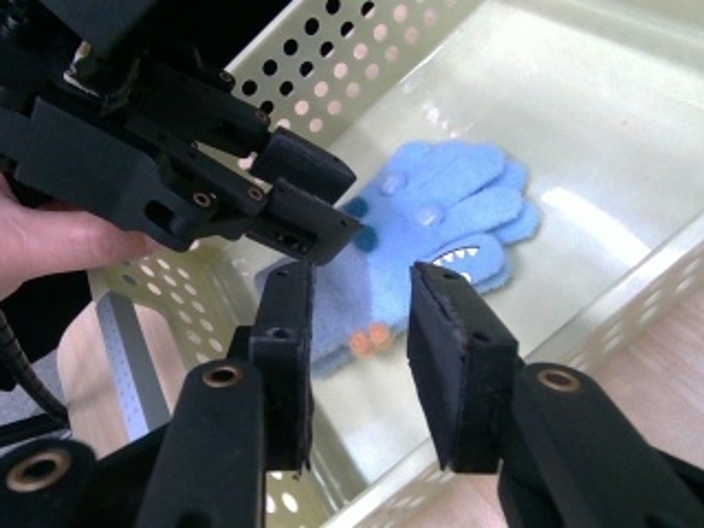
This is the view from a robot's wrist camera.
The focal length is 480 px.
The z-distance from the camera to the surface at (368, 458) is 21 cm.
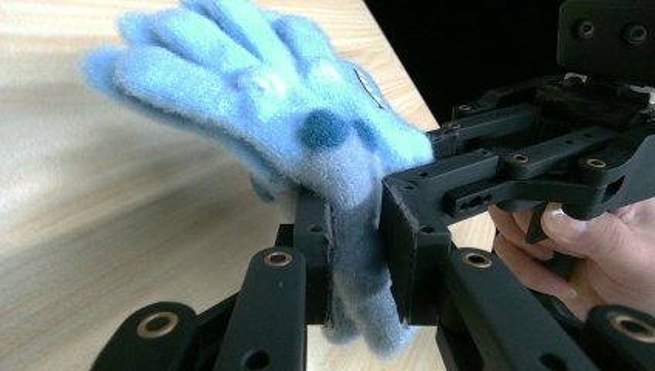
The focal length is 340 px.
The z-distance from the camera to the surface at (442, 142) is 14 cm.
